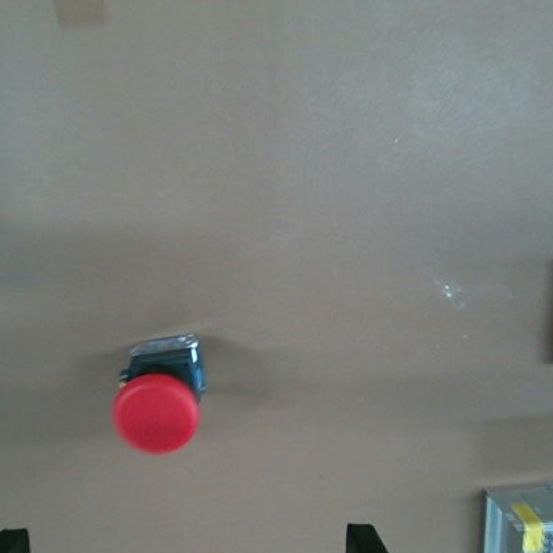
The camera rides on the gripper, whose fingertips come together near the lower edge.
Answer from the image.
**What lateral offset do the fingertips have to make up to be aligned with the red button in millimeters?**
Looks like 21 millimeters to the left.

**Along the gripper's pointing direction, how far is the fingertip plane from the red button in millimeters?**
Approx. 76 millimeters.

